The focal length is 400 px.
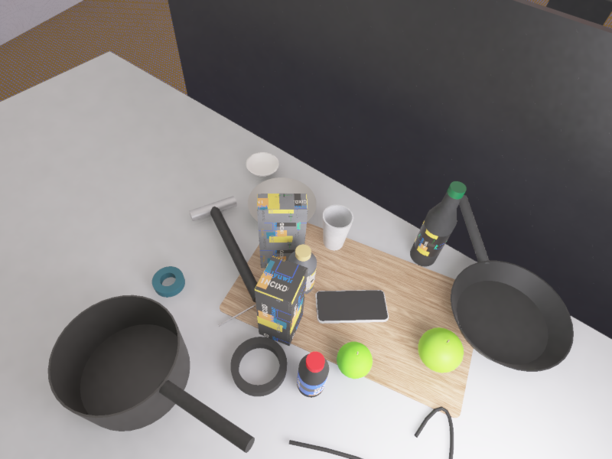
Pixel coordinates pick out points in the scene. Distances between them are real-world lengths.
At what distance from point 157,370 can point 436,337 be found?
0.51m

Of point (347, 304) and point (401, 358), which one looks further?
point (347, 304)

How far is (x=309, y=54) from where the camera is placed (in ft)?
3.99

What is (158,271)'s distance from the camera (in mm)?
849

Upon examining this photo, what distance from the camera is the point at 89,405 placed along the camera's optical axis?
2.298ft

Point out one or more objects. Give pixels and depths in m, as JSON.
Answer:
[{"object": "bottle", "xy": [312, 374], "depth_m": 0.656}, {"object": "pot", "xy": [128, 369], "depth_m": 0.740}, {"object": "box", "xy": [281, 299], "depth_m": 0.641}]

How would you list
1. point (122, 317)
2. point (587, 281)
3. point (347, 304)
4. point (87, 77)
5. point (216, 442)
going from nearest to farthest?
point (216, 442) < point (122, 317) < point (347, 304) < point (587, 281) < point (87, 77)

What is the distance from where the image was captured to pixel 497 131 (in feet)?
3.29

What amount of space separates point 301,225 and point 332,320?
8.10 inches

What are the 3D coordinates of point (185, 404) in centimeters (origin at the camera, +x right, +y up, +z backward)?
(-17.9, -25.9, -59.9)

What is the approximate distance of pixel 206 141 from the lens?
1127 millimetres

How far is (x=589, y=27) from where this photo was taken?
2.509 feet

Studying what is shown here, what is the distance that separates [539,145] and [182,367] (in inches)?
36.39

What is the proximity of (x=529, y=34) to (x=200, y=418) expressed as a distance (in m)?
0.94

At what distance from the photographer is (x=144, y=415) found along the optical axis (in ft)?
2.11

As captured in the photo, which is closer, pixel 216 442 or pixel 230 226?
pixel 216 442

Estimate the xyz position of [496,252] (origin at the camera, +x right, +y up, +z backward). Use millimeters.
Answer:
(591, -73, -1255)

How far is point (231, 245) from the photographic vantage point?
2.913 feet
